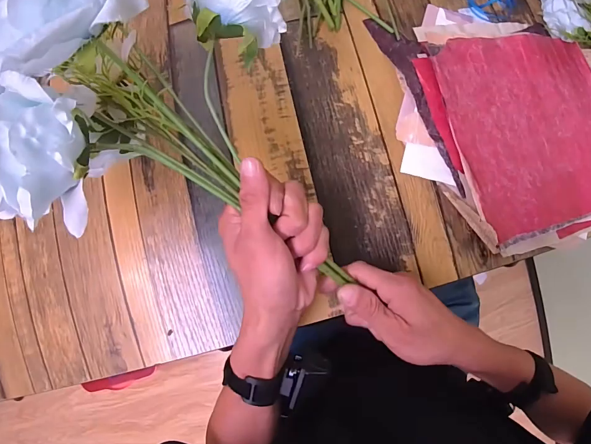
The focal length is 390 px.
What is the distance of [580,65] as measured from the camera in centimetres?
40.6

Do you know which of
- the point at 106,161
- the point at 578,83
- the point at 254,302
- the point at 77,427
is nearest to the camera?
the point at 254,302

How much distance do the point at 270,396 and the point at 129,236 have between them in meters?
0.237

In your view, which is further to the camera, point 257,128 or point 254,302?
point 257,128

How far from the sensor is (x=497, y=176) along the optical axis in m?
0.393

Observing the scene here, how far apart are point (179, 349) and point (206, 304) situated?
0.202 feet

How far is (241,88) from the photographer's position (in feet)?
1.417

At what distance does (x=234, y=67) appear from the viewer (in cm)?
43.8

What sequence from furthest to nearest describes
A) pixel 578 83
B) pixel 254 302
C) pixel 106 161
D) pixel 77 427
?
pixel 77 427 → pixel 578 83 → pixel 106 161 → pixel 254 302

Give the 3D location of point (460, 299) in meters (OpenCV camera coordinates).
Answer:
(0.264, 0.123, 0.570)

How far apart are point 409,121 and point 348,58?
108 mm

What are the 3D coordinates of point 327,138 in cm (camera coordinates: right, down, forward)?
(3.3, -9.2, 41.9)

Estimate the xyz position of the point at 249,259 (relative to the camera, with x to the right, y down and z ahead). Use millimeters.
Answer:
(-33, 26, 273)

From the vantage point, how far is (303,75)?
429mm

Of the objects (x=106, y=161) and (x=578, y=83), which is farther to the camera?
(x=578, y=83)

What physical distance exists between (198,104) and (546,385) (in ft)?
1.619

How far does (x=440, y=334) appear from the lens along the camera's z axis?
0.969 ft

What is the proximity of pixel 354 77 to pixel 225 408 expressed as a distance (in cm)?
38.2

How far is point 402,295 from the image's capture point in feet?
1.004

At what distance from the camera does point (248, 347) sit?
0.310 meters

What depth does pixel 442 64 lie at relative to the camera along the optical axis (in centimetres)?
40.5

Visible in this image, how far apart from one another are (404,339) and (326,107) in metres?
0.265
